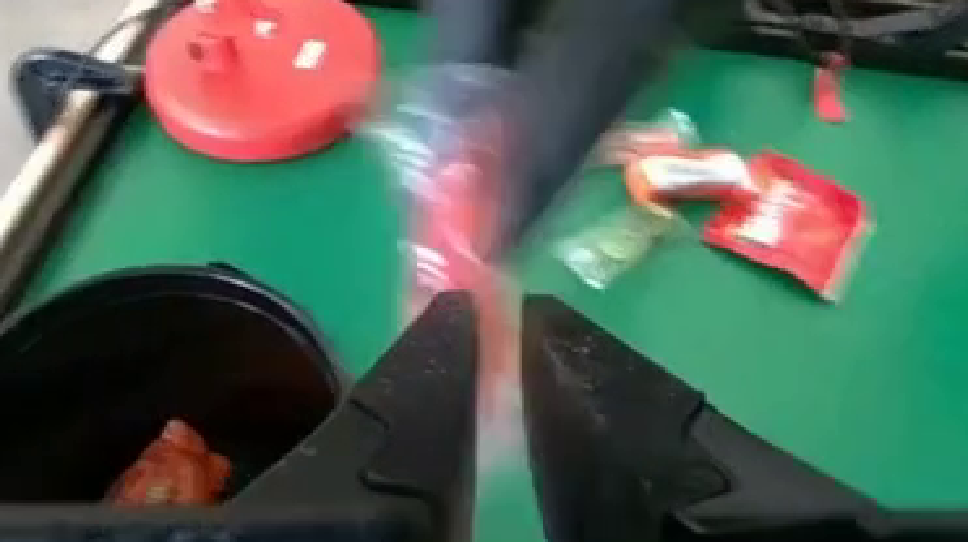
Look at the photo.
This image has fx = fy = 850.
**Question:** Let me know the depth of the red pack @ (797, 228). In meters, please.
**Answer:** Its depth is about 0.473m.

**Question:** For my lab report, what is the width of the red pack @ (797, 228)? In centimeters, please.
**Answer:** About 7.0cm across.

